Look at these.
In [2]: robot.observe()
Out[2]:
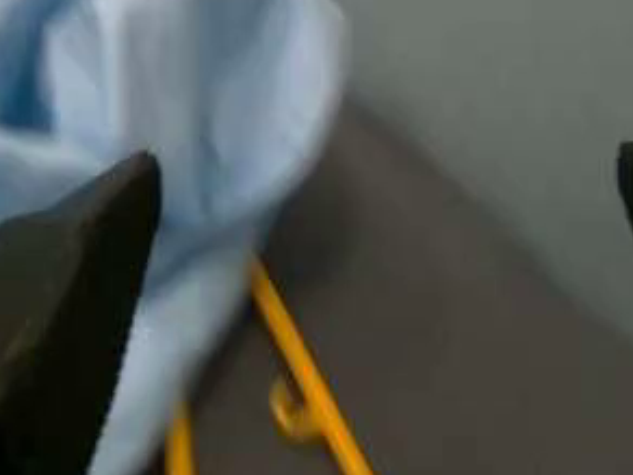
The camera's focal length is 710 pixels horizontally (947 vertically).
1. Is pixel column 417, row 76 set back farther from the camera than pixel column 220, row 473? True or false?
True.
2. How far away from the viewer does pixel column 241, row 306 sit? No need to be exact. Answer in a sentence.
The range from the camera to pixel column 241, row 306 is 38 cm.
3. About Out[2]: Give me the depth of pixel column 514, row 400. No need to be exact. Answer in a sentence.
Pixel column 514, row 400 sits 40 cm from the camera.
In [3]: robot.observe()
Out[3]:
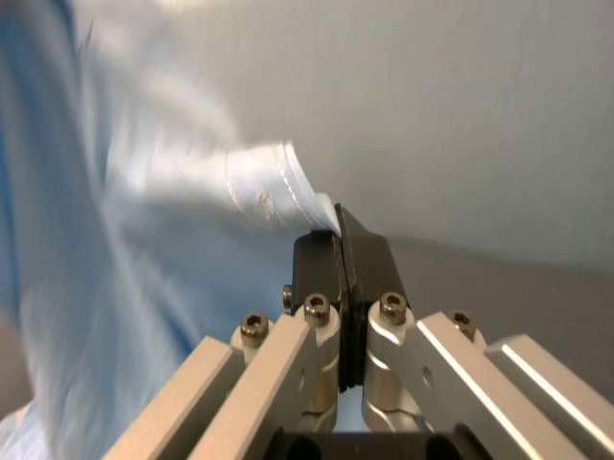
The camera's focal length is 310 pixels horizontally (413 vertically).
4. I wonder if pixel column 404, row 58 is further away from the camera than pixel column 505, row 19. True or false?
True.
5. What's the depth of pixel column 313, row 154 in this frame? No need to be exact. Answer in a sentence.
The estimated depth of pixel column 313, row 154 from the camera is 58 cm.
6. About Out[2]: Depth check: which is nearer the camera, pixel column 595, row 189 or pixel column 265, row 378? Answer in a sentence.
Of pixel column 265, row 378 and pixel column 595, row 189, the one nearer the lens is pixel column 265, row 378.
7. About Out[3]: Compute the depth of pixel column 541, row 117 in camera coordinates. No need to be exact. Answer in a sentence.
Pixel column 541, row 117 appears at a camera distance of 39 cm.
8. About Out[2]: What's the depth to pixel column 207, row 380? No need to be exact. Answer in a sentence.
Relative to the camera, pixel column 207, row 380 sits at a depth of 36 cm.
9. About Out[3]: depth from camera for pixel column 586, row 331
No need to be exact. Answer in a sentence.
The camera sees pixel column 586, row 331 at a depth of 37 cm.
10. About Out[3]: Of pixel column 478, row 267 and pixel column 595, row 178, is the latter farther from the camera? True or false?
False.
